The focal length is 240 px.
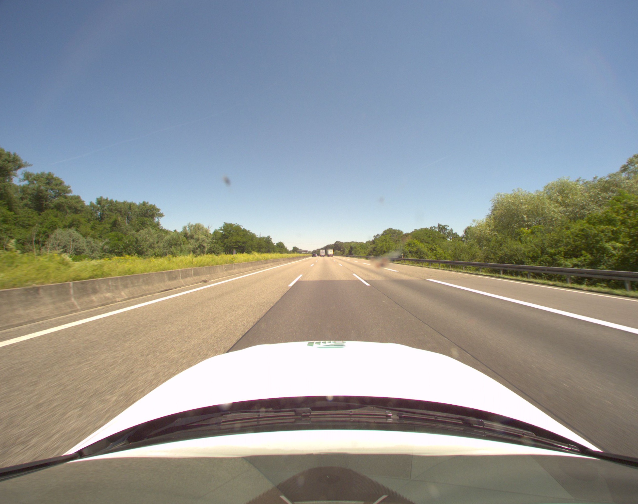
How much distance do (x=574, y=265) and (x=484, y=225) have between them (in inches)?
602

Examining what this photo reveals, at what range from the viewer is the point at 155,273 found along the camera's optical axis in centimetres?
998

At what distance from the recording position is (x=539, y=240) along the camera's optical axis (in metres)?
15.7

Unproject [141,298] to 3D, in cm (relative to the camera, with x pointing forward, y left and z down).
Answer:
(842, 640, 167)

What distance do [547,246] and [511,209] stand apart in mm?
10529

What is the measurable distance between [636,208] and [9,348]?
1998cm

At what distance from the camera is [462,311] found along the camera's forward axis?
19.8 ft

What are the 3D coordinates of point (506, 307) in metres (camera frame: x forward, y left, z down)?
(6.45, -4.94, 1.52)

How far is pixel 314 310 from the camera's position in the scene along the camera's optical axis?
6356 millimetres

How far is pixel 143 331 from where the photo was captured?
4735mm

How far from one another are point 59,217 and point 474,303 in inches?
3897

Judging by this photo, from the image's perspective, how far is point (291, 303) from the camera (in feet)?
23.9

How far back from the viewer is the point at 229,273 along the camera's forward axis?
17.2 meters

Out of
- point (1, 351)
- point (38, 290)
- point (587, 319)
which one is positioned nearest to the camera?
point (1, 351)

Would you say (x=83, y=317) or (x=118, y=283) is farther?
(x=118, y=283)

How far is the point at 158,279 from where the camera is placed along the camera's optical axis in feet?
33.2

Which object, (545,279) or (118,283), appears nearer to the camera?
(118,283)

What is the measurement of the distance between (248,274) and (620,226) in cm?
2110

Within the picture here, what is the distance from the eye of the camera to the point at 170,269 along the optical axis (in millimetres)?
11504

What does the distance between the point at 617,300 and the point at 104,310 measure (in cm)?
1492

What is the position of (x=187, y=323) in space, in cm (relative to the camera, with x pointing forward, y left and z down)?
(524, 298, 159)

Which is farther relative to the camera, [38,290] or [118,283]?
[118,283]

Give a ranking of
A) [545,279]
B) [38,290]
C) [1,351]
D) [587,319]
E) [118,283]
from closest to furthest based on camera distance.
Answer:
[1,351]
[587,319]
[38,290]
[118,283]
[545,279]
